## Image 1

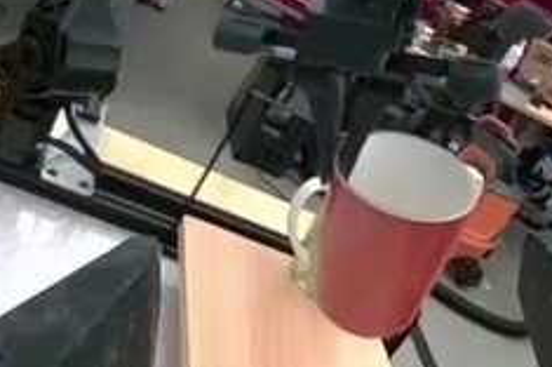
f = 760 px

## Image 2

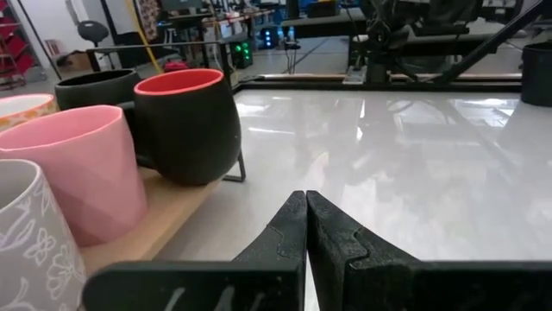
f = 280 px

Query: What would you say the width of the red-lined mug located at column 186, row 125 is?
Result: approximately 0.097 m
